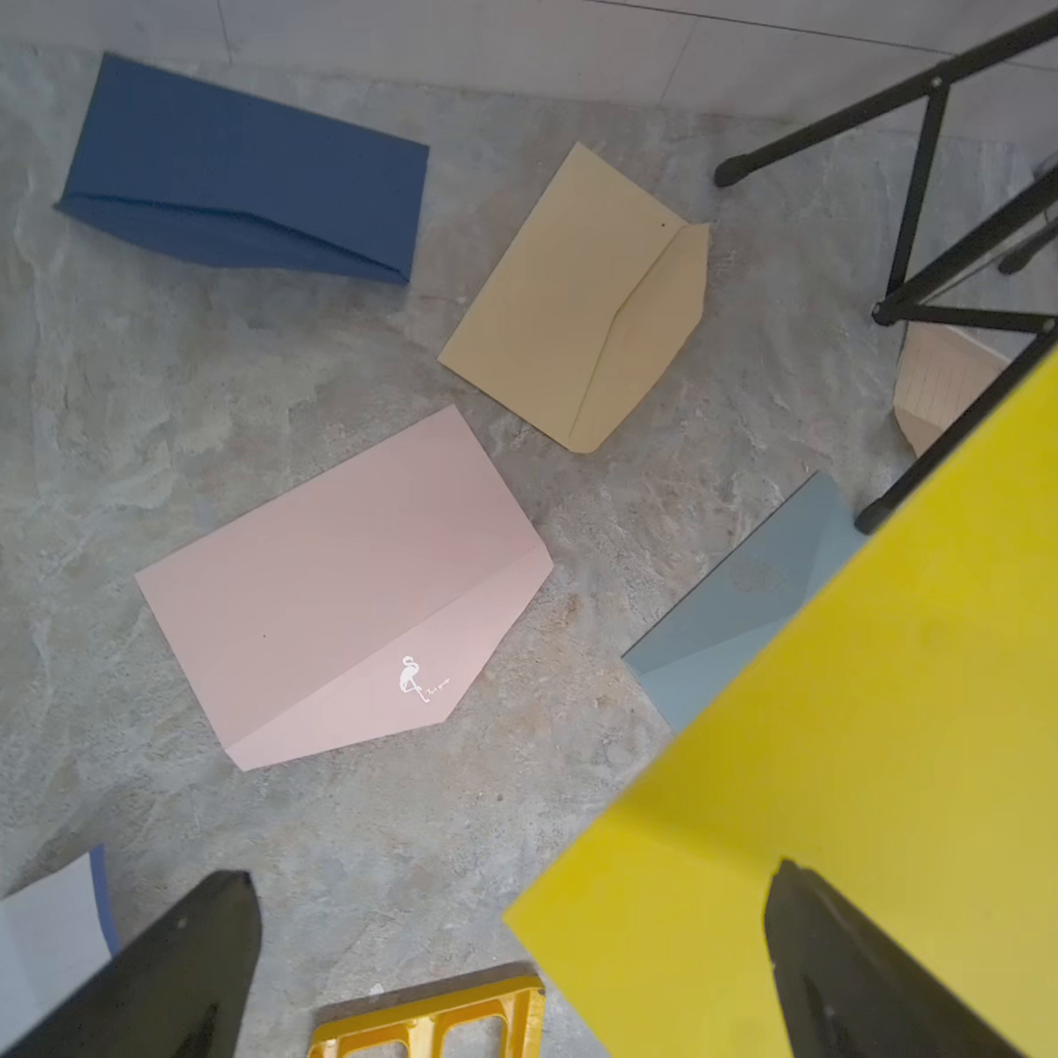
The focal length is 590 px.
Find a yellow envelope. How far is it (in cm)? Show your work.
Pixel: (577, 324)
Edge pixels: (506, 252), (671, 359)
Apparent span = √((671 - 506)² + (359 - 252)²) = 197 px
Real span ≈ 14.3 cm
Depth = focal length · real span / apparent span = 590 · 14.3 / 197 = 42.8 cm
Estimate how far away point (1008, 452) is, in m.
0.12
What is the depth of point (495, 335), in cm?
41.7
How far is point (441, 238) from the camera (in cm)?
42.3
